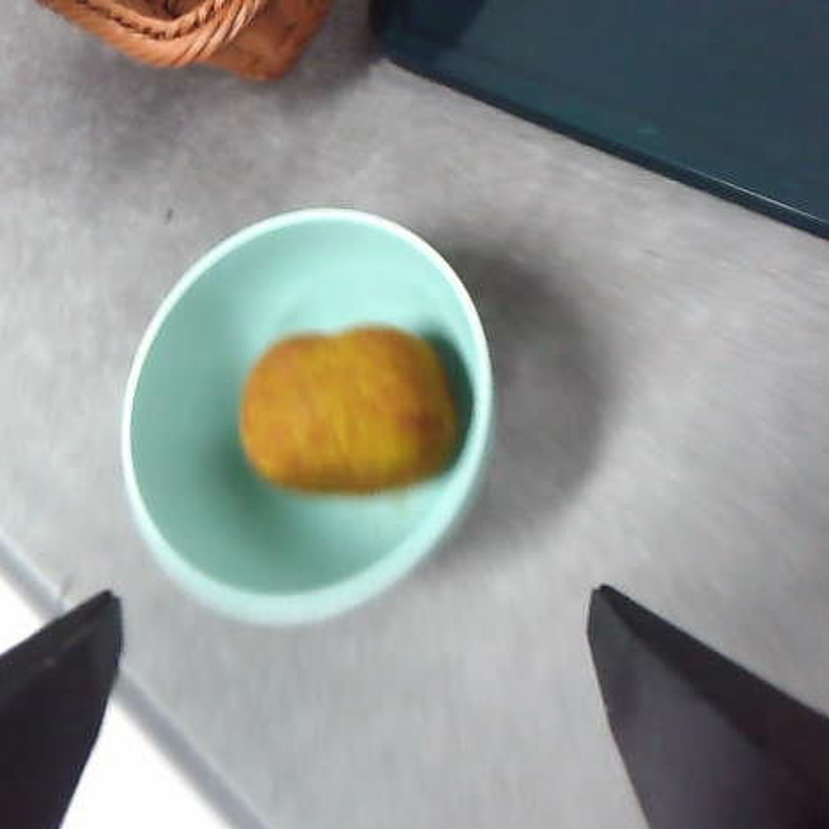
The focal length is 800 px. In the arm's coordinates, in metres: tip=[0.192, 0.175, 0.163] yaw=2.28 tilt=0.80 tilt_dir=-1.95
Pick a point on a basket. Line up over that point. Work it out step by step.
Basket: at (255, 39)
Spot straight below the gripper: (550, 650)
Gap right in the image: about -0.085 m
Gap up in the image: about 0.219 m
Image right, in the arm's axes = (cos(yaw), sin(yaw)) = (cos(2.28), sin(2.28)) = (-0.651, 0.759)
Image up, in the arm's axes = (-sin(yaw), cos(yaw)) = (-0.759, -0.651)
Move = gap right * image right + gap up * image up = -0.085 * (-0.651, 0.759) + 0.219 * (-0.759, -0.651) = (-0.111, -0.207) m
Goal = tip + move = (0.192, 0.175) + (-0.111, -0.207) = (0.081, -0.032) m
Length of the move = sqrt((-0.111)^2 + (-0.207)^2) = 0.235 m
Lined up before moving (within 0.02 m)? 0.235 >= 0.02, so no
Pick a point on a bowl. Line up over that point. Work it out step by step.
Bowl: at (271, 557)
Spot straight below the gripper: (550, 650)
Gap right in the image: about -0.082 m
Gap up in the image: about 0.029 m
Image right, in the arm's axes = (cos(yaw), sin(yaw)) = (cos(2.28), sin(2.28)) = (-0.651, 0.759)
Image up, in the arm's axes = (-sin(yaw), cos(yaw)) = (-0.759, -0.651)
Move = gap right * image right + gap up * image up = -0.082 * (-0.651, 0.759) + 0.029 * (-0.759, -0.651) = (0.031, -0.081) m
Goal = tip + move = (0.192, 0.175) + (0.031, -0.081) = (0.223, 0.094) m
Length of the move = sqrt(0.031^2 + (-0.081)^2) = 0.087 m
Lined up before moving (within 0.02 m)? 0.087 >= 0.02, so no
